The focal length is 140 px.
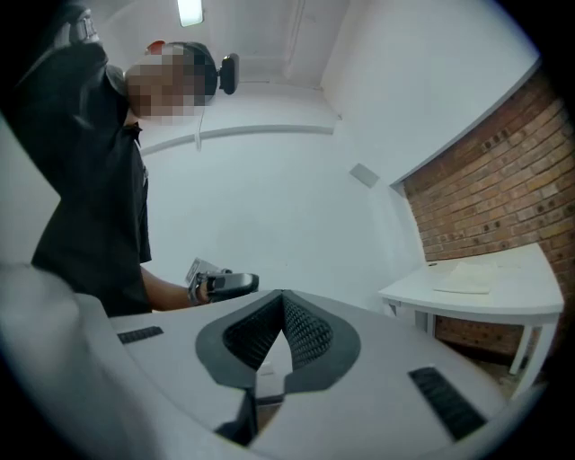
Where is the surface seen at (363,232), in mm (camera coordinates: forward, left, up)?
(915, -562, -48)

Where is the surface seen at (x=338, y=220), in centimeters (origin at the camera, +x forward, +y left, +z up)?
(91.1, -36.0, 3.6)

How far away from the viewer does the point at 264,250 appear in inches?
30.37

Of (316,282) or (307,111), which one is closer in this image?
(316,282)

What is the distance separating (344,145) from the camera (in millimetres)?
1081

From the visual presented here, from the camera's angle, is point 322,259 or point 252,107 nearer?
point 322,259

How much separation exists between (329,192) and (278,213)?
1.371 ft

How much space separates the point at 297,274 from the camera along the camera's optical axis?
765mm

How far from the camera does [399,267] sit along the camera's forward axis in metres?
0.796

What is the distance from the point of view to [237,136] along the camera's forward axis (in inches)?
38.19

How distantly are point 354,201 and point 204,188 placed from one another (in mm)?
1089

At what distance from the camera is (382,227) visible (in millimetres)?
938

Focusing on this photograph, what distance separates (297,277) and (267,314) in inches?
28.40

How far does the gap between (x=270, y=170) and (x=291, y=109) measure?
2.711ft

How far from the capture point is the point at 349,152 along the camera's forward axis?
106.4 centimetres

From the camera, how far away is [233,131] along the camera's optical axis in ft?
3.147

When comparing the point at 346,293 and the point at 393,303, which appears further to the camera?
the point at 346,293
